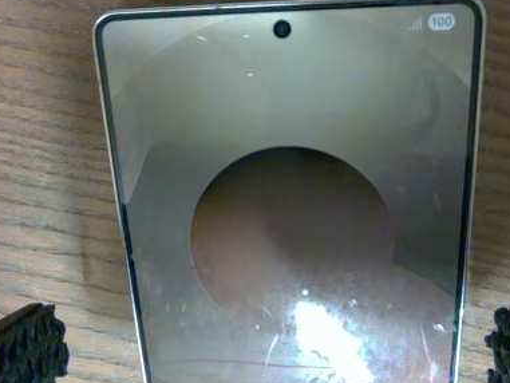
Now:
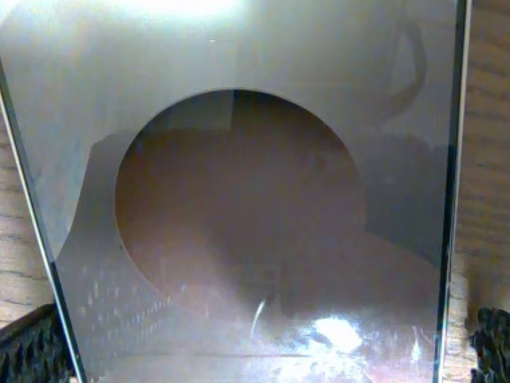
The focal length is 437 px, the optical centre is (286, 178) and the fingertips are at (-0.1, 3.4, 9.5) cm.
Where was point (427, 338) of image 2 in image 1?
[443, 357]
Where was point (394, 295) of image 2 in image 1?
[415, 319]
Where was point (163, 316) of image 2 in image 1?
[221, 328]
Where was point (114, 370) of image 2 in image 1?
[175, 373]
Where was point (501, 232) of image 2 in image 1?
[508, 268]
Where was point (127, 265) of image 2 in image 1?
[195, 284]
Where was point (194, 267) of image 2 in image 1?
[249, 287]
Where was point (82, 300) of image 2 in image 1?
[154, 312]
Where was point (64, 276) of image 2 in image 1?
[143, 292]
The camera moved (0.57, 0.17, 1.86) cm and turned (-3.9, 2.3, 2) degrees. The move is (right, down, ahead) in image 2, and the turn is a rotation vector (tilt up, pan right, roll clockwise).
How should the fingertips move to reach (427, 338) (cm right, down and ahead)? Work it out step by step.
In image 1: (443, 357)
Lens distortion: small
Corrected for the turn = (443, 357) rotated by (3.9, -2.3, -2) degrees = (425, 316)
Shift in y = 316 - 338 = -22 px
Pixels from centre = 316 - 178 = 138 px
Depth = (focal length * move down - pixels from centre * move ahead) / shift = (437 * 0.17 - 138 * 1.86) / (-22) = (74.29 - 256.68) / (-22) = -182.39 / (-22) = 8.3 cm
Right of the camera = (x - centre x) * depth / focal length = (427 - 286) * 8.3 / 437 = 2.7 cm
Down from the camera = (y - centre y) * depth / focal length = (338 - 178) * 8.3 / 437 = 3.0 cm
Offset = (right, down, depth) - fingertips = (2.7, 3.0, 8.3) - (-0.1, 3.4, 9.5) = (2.8, -0.4, -1.2) cm
Between the fingers? maybe
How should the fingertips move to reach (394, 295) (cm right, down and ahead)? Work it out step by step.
In image 1: (415, 319)
Lens distortion: small, but the point shifts too little to triangulate reliably
Depth ~ 8.4 cm
Right of the camera = (x - centre x) * depth / focal length = (394 - 286) * 8.4 / 437 = 2.1 cm
Down from the camera = (y - centre y) * depth / focal length = (295 - 178) * 8.4 / 437 = 2.2 cm
Offset = (right, down, depth) - fingertips = (2.1, 2.2, 8.4) - (-0.1, 3.4, 9.5) = (2.2, -1.2, -1.1) cm
Between the fingers? maybe
